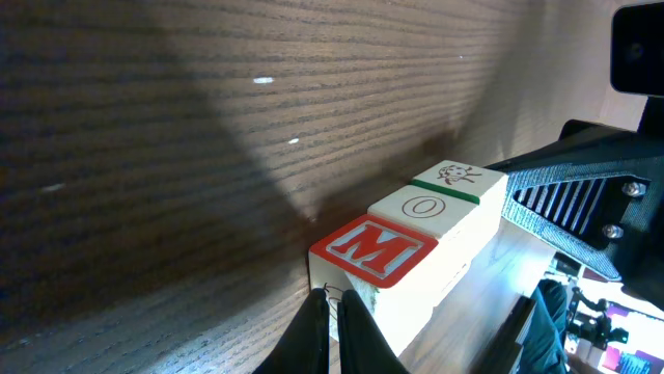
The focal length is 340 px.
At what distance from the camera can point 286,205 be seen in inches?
3.69

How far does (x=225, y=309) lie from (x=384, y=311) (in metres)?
0.04

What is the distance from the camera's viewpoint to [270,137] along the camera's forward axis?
0.274 ft

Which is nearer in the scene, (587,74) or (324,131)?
(324,131)

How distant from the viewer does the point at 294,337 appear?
0.215ft

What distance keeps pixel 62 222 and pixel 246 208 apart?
3.7cm

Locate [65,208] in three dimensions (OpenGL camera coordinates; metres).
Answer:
(-0.045, -0.003, -0.056)

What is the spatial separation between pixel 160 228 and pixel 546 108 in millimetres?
337

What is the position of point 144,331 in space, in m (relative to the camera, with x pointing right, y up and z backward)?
(-0.041, -0.031, -0.072)

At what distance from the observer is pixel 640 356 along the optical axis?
2.18m

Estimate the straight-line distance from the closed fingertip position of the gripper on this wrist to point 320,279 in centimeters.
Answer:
1.2

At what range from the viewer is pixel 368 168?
0.12 meters

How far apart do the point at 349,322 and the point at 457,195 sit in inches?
2.97

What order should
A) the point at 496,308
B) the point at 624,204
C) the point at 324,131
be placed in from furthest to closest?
the point at 496,308 → the point at 624,204 → the point at 324,131

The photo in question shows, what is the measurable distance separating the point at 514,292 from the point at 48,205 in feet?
1.68

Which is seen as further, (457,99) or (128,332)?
(457,99)

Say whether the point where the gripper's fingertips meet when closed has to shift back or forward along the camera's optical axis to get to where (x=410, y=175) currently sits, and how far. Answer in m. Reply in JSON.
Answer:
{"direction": "forward", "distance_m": 0.047}

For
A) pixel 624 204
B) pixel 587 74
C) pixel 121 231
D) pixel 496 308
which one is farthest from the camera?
pixel 587 74

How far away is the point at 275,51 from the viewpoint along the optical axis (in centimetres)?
7.8

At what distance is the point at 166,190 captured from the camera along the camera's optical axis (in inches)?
2.66

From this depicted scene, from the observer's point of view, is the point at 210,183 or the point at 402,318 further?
the point at 402,318

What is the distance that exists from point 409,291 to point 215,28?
0.08m

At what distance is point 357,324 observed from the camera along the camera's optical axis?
0.232 feet

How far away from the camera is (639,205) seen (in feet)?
0.48

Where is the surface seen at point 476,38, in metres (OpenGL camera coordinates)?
(0.066, 0.069, -0.156)

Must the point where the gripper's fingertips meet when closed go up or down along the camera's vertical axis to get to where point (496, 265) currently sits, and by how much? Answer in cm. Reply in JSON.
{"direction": "down", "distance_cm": 4.0}

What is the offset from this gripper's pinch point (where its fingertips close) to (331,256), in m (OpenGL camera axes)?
(0.000, 0.013, -0.005)
